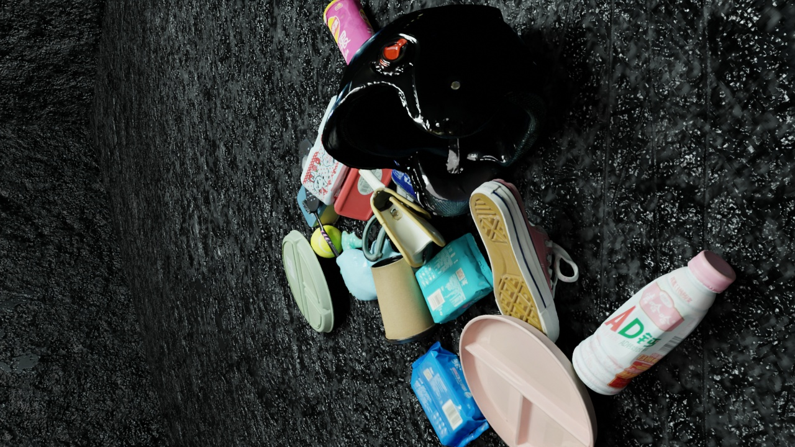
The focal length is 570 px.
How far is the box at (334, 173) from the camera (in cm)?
98.0
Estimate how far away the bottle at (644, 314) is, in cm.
61.4
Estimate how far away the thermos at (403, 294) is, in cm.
92.1
